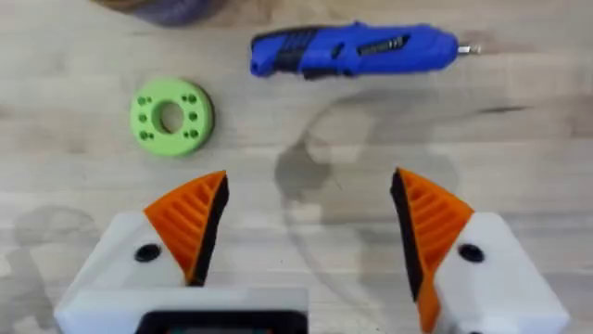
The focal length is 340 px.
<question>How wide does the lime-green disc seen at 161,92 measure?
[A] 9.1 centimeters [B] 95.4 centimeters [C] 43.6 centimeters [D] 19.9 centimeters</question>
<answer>A</answer>
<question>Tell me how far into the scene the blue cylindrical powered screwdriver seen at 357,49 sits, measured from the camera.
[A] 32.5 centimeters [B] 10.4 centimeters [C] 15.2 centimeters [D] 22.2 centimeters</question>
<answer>A</answer>
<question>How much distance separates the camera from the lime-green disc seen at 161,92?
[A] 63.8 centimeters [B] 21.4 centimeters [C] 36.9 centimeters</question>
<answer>C</answer>
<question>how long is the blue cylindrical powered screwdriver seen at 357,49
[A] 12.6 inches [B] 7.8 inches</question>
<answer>B</answer>
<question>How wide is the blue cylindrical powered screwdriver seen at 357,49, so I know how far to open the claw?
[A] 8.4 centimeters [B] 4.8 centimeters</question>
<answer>B</answer>
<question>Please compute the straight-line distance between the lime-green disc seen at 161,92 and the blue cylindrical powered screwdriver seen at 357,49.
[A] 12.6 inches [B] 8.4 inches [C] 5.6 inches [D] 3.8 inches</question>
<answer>B</answer>
